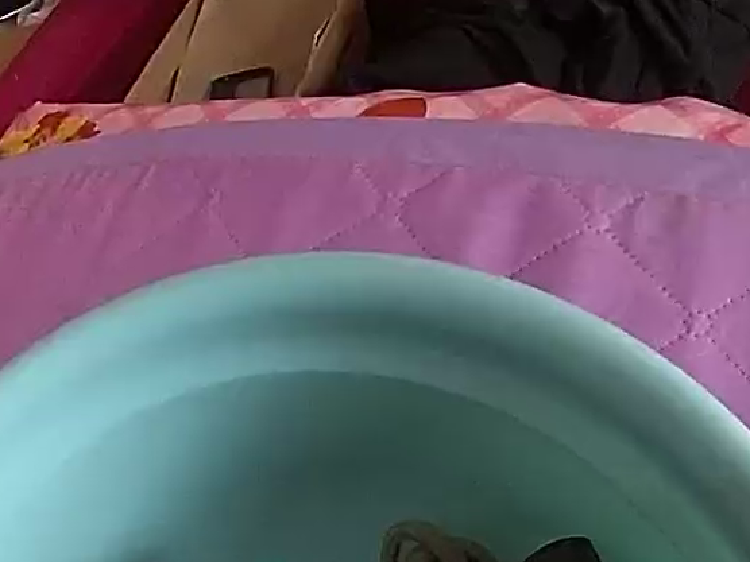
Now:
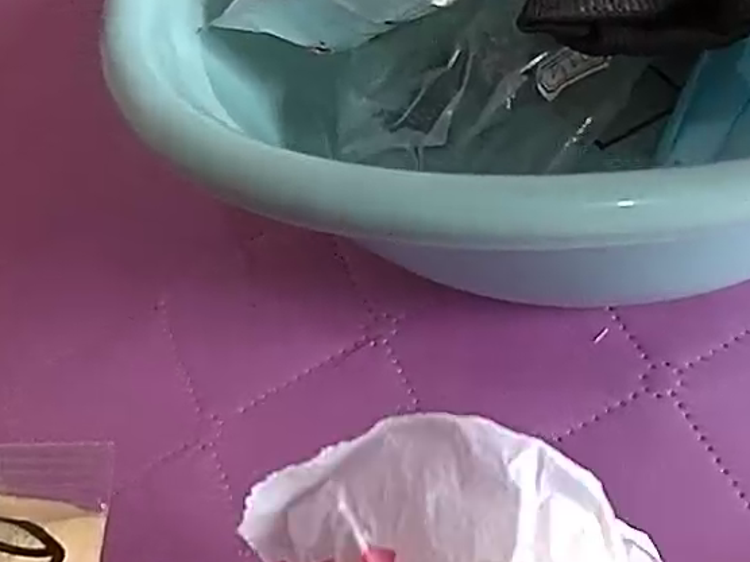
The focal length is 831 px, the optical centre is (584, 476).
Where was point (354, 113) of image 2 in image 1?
out of view
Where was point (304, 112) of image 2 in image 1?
out of view
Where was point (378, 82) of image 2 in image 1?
out of view
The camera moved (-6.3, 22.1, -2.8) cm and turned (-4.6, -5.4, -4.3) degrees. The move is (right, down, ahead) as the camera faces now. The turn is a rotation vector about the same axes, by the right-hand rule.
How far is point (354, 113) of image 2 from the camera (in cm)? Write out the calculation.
Same point in image 1: out of view, so can't triangulate
Depth by eye ≈ 22.3 cm
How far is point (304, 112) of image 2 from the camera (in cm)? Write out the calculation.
Same point in image 1: out of view, so can't triangulate
Depth by eye ≈ 23.3 cm
